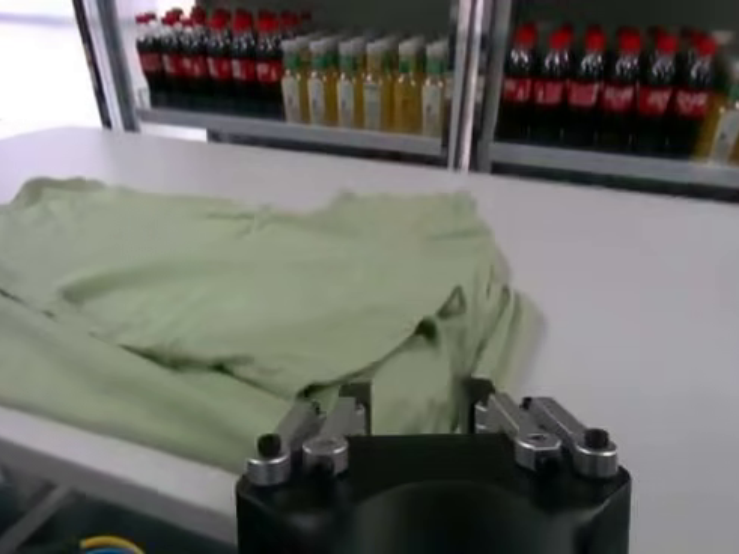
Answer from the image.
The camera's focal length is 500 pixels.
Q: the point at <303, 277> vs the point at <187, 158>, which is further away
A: Of the point at <303, 277> and the point at <187, 158>, the one with the larger depth is the point at <187, 158>.
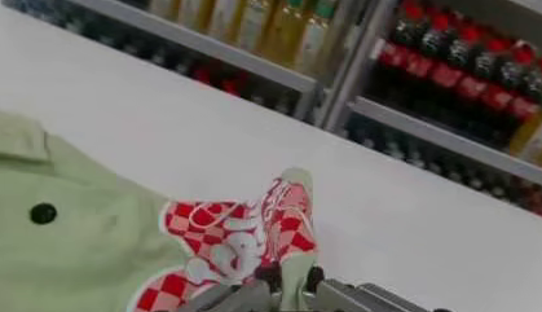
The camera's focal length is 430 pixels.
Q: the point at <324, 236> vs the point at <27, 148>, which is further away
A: Of the point at <324, 236> and the point at <27, 148>, the one with the larger depth is the point at <324, 236>.
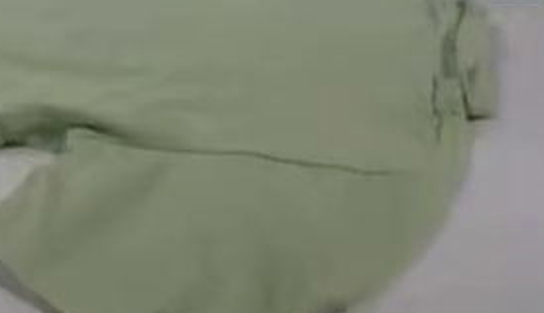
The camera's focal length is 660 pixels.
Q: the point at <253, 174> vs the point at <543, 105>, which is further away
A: Of the point at <253, 174> and the point at <543, 105>, the one with the larger depth is the point at <543, 105>.
